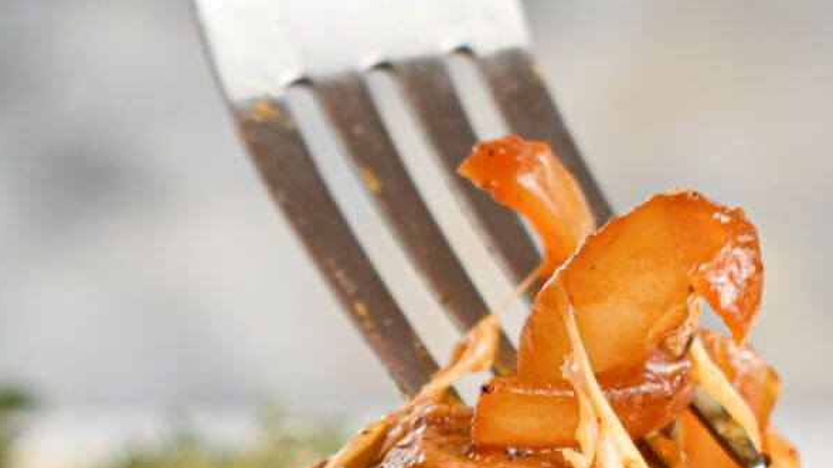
how wide would u say the fork tine located at (332, 240) is
I need it in cm. Just the number.
Answer: 0.4
depth from camera for the caramelized onion slice located at (643, 285)
I need it in cm. Just the number.
Answer: 30.1
